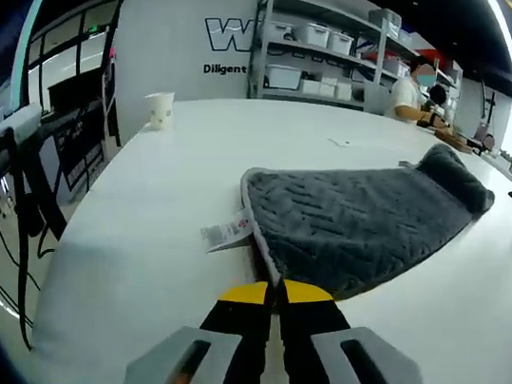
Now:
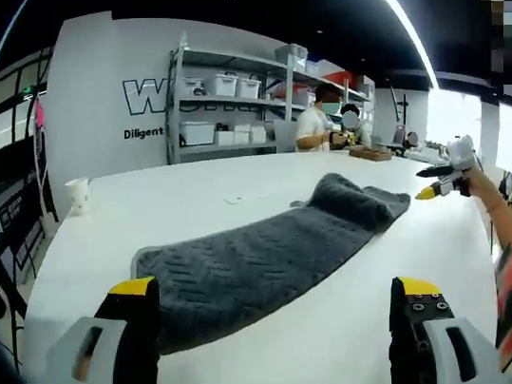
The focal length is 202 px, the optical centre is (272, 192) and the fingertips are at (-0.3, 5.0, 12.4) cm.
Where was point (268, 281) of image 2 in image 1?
[406, 234]
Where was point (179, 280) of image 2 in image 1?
[308, 214]
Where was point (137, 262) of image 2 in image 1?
[247, 183]
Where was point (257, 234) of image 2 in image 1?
[381, 182]
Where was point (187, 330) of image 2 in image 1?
[331, 280]
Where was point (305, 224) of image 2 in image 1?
[421, 186]
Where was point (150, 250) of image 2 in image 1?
[262, 171]
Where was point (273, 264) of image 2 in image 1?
[403, 217]
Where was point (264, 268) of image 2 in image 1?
[397, 219]
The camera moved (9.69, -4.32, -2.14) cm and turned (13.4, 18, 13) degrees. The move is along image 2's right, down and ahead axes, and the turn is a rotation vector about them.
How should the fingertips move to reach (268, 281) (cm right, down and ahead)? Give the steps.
Match in image 1: (406, 234)
Lens distortion: too large to triangulate
Estimated depth ~ 22.1 cm
Right of the camera ~ -0.5 cm
Down from the camera ~ 10.5 cm
From the fingertips = (right, down, depth) - fingertips = (-0.5, 10.5, 22.1) - (-0.3, 5.0, 12.4) = (-0.2, 5.5, 9.7) cm
Between the fingers? no
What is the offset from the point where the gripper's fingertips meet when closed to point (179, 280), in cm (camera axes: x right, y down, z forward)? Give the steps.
Match in image 1: (308, 214)
Lens distortion: too large to triangulate
Estimated depth ~ 20.9 cm
Right of the camera ~ -11.3 cm
Down from the camera ~ 10.7 cm
From the fingertips = (right, down, depth) - fingertips = (-11.3, 10.7, 20.9) - (-0.3, 5.0, 12.4) = (-11.0, 5.7, 8.5) cm
Between the fingers? no
